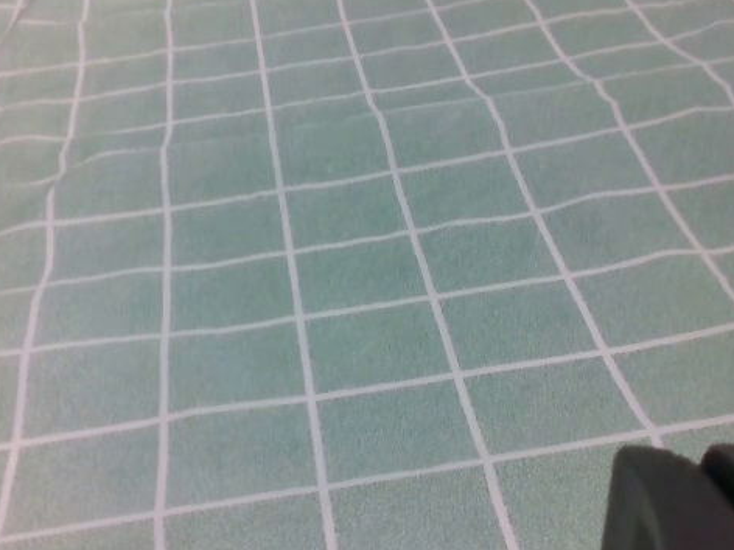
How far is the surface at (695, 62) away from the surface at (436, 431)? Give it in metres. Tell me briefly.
Roughly 0.23 m.
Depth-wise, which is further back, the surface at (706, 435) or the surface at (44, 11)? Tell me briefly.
The farther one is the surface at (44, 11).
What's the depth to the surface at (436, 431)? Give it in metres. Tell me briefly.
It's about 0.28 m away.
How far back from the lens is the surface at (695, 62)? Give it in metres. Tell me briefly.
Estimated at 0.42 m.
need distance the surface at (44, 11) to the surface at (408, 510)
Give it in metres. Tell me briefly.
Straight line: 0.39 m.
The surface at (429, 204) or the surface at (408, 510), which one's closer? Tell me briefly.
The nearer one is the surface at (408, 510).
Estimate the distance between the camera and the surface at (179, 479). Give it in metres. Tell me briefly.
Around 0.27 m.
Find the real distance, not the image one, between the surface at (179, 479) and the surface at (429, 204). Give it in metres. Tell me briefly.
Around 0.15 m, point to point.
